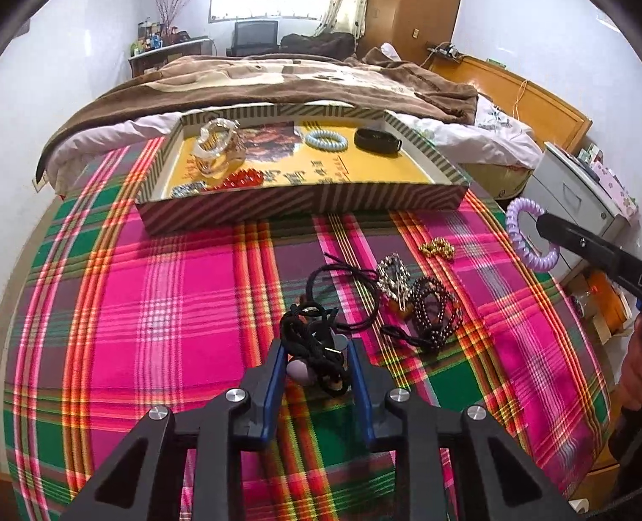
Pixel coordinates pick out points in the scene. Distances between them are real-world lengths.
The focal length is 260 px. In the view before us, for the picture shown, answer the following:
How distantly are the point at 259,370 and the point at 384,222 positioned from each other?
18.2cm

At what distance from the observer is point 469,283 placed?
197 mm

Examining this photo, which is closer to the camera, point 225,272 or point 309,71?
point 225,272

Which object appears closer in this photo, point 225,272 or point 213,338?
point 213,338

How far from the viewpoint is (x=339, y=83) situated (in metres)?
0.89

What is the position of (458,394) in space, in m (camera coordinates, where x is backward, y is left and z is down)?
(-0.134, -0.089, 0.085)

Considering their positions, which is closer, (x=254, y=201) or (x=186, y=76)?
(x=254, y=201)

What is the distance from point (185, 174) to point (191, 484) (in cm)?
28.0

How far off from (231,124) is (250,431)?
304 mm

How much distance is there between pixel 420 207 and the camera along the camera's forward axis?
25.4cm

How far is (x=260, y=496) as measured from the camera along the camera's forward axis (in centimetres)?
8.7

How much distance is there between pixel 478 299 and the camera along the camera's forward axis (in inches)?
7.37

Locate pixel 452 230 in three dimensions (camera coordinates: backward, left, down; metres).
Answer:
(-0.242, -0.135, -0.033)

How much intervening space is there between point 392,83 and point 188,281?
5.176 ft

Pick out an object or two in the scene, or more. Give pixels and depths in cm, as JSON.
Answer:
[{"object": "striped tray", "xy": [305, 206], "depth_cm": 21.6}, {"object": "plaid cloth", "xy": [165, 303], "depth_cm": 15.2}]

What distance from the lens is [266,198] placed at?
0.645ft

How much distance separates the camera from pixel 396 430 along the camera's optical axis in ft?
0.20

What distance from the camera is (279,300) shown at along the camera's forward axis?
0.17 metres
